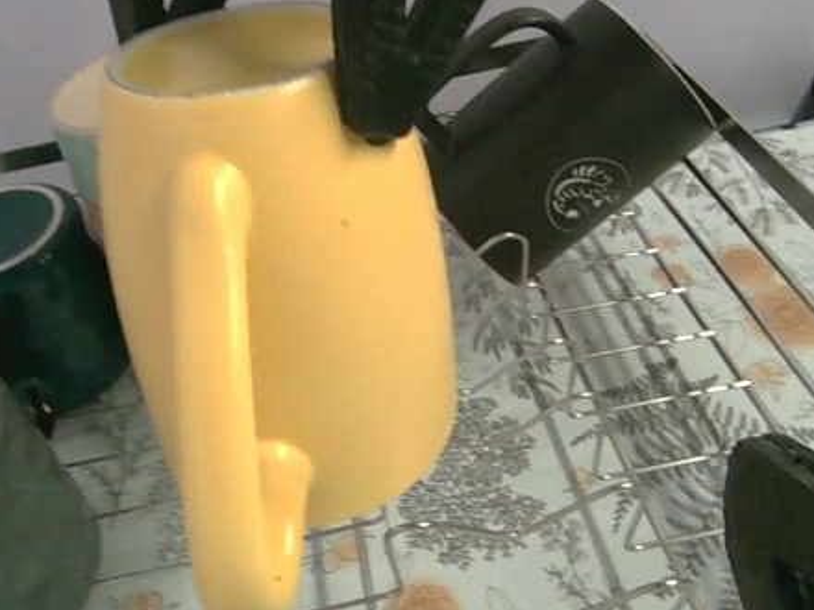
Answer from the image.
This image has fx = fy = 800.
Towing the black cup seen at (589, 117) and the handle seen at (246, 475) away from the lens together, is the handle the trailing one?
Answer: yes
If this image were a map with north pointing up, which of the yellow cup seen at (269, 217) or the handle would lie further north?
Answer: the yellow cup
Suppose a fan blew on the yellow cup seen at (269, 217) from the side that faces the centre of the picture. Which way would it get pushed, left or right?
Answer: left
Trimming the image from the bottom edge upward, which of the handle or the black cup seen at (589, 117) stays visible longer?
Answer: the black cup
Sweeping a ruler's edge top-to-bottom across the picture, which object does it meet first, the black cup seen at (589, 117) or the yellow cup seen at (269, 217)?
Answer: the black cup
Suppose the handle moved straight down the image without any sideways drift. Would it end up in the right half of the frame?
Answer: no
